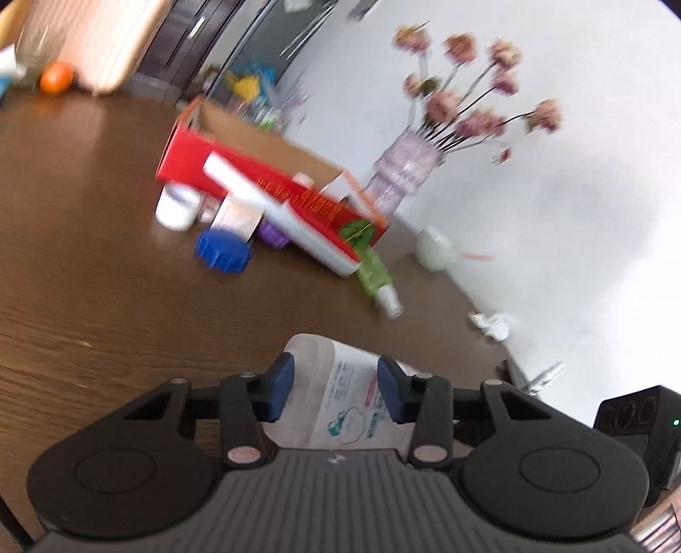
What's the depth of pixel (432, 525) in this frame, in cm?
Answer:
about 4 cm
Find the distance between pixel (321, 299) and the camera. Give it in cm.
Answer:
about 34 cm
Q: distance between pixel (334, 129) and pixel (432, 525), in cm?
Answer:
about 171 cm
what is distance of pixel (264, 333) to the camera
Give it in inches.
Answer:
about 10 in
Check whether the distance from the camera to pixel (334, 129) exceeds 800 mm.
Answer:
yes
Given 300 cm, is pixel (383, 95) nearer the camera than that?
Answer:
yes
